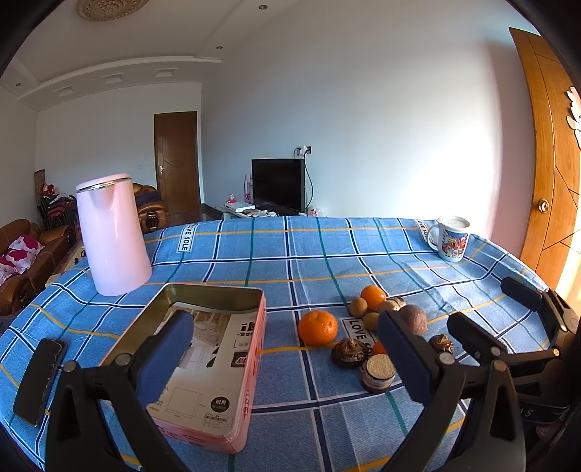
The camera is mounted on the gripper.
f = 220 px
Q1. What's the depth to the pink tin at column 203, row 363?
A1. approx. 21.8 cm

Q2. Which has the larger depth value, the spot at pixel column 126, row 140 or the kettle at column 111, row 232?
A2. the spot at pixel column 126, row 140

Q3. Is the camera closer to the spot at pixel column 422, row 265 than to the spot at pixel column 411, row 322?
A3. no

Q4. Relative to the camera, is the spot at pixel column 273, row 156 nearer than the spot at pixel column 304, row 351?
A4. no

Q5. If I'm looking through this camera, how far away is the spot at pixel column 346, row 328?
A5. approx. 27.5 cm

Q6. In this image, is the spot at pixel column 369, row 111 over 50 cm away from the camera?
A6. yes

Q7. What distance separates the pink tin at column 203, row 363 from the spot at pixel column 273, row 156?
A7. approx. 224.1 cm

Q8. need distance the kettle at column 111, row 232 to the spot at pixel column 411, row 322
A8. approx. 47.4 cm

